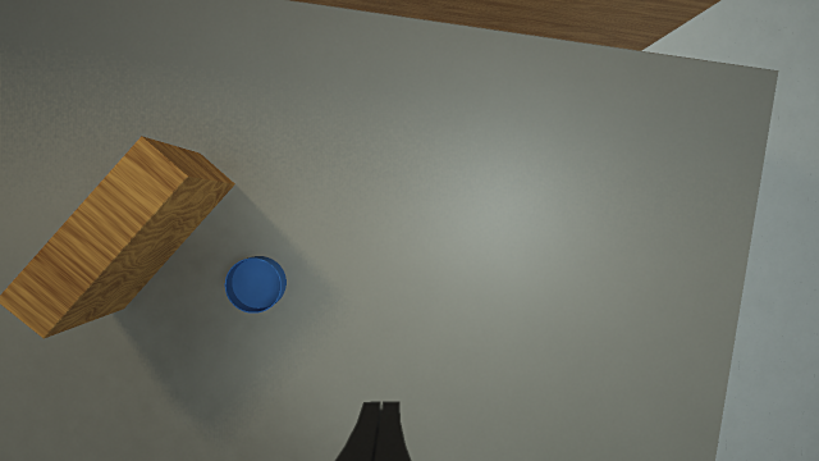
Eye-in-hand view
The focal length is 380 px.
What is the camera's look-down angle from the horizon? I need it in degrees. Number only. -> 86
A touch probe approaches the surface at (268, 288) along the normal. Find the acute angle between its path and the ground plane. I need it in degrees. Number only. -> 90
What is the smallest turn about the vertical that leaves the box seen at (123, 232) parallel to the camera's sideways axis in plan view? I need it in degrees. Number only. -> 48
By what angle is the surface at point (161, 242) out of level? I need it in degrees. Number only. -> 90
